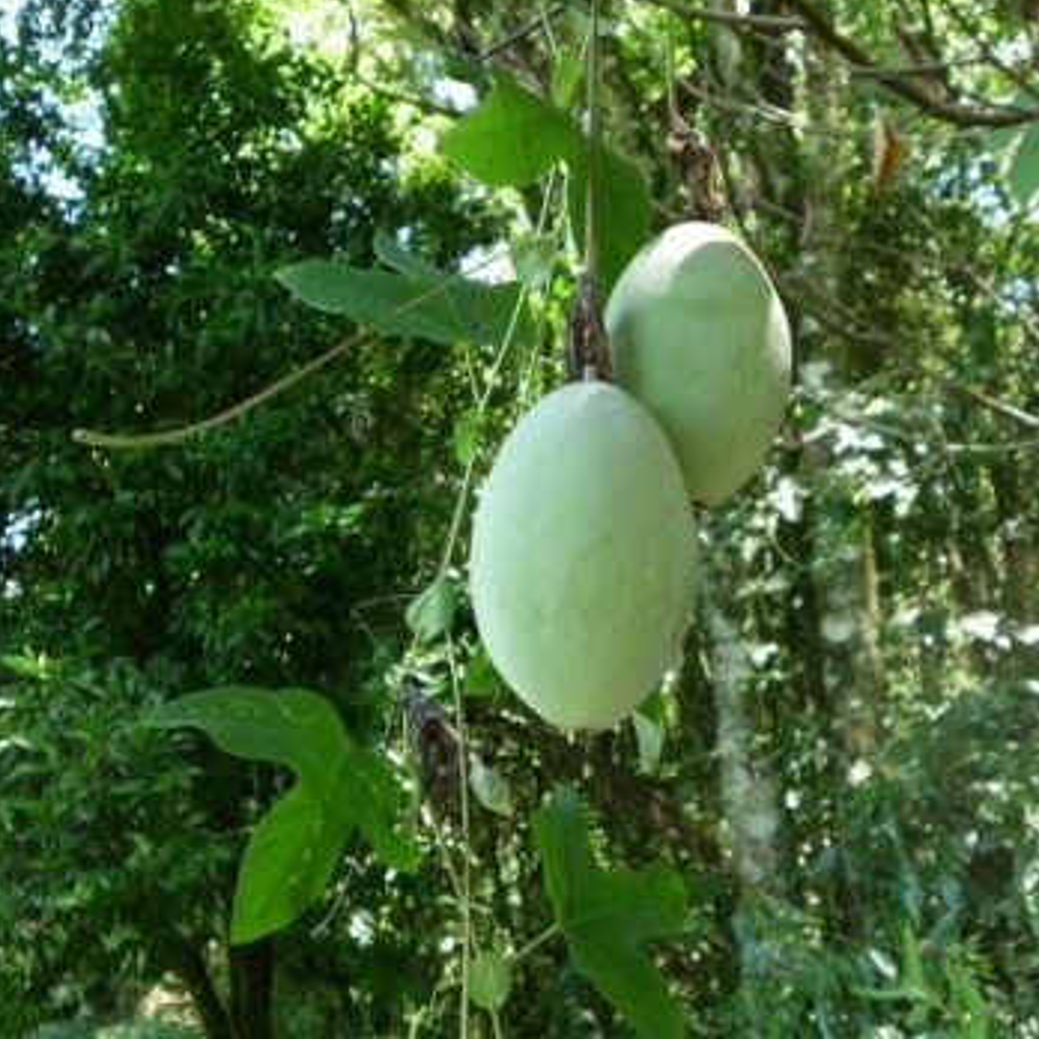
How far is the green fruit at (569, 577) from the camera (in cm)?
45.0
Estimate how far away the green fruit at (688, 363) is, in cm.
49.1
